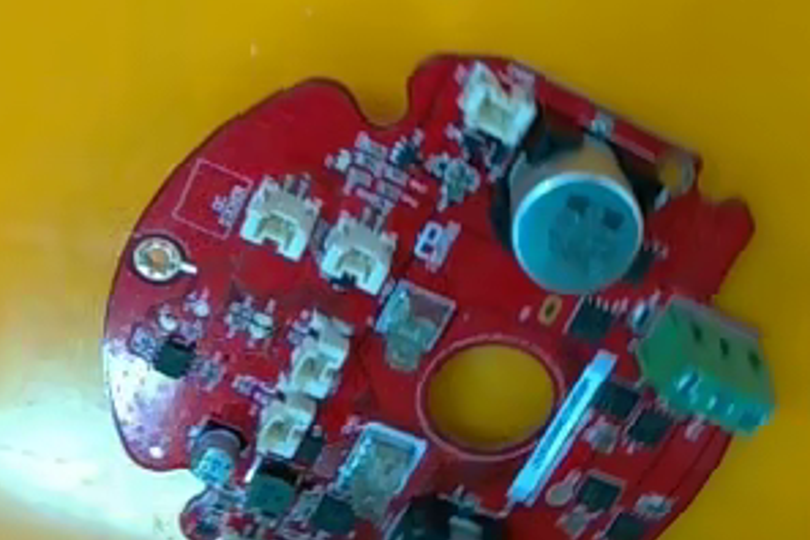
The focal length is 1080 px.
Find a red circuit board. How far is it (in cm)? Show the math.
Location: (241, 320)
Endpoints: (109, 298), (634, 358)
Apparent size = sqrt((634 - 109)^2 + (358 - 298)^2) = 528 px
Actual size: about 7.4 cm
Depth = focal length * actual size / apparent size = 1080 * 7.4 / 528 = 15.1 cm
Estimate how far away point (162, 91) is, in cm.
15.0
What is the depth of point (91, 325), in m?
0.163
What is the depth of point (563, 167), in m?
0.127
